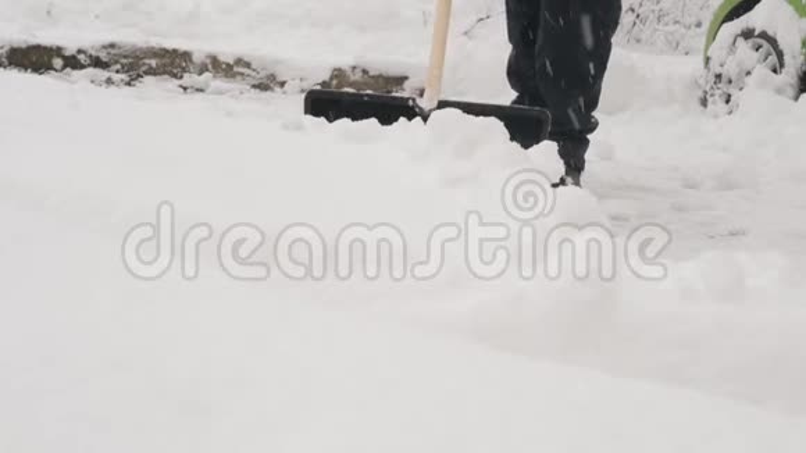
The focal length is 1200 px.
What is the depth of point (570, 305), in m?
2.012
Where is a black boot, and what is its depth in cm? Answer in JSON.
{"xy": [573, 161], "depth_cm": 323.8}
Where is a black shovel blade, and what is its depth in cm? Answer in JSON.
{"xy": [410, 110], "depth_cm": 321.3}
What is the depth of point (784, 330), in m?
1.994
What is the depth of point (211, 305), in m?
1.994
